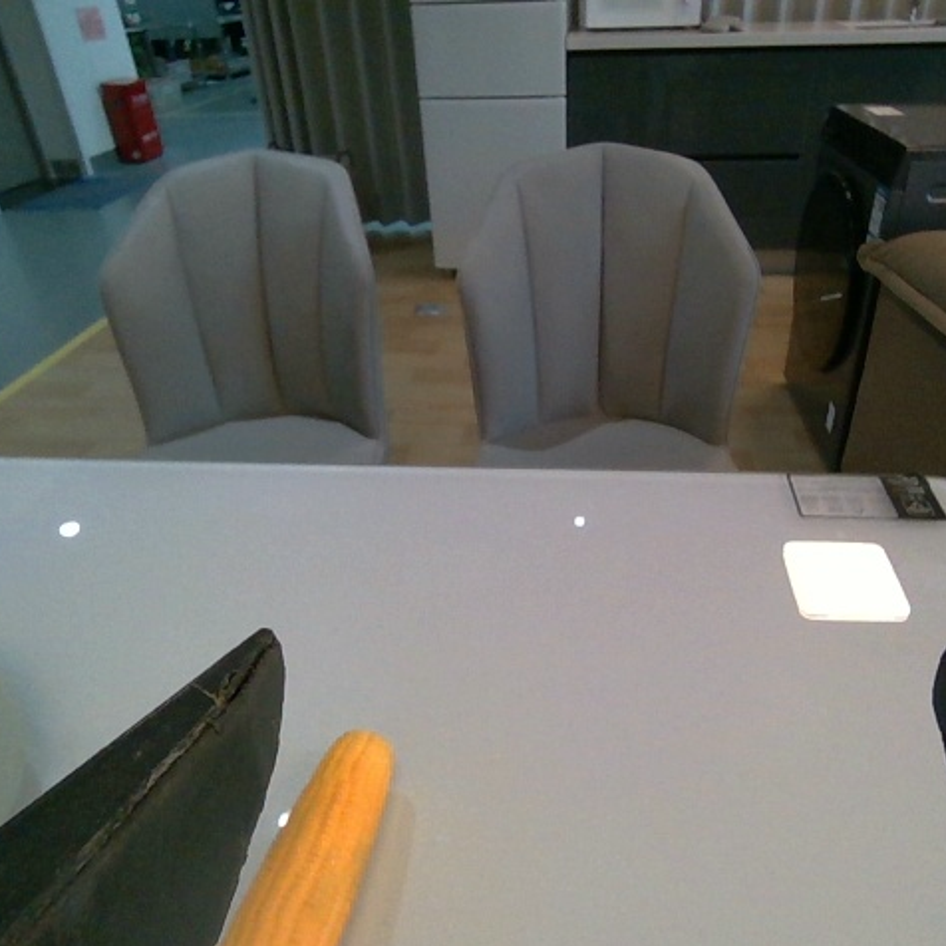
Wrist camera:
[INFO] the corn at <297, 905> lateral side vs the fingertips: Left
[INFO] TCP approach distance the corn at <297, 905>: 142 mm
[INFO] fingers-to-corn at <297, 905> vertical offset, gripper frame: 282 mm down
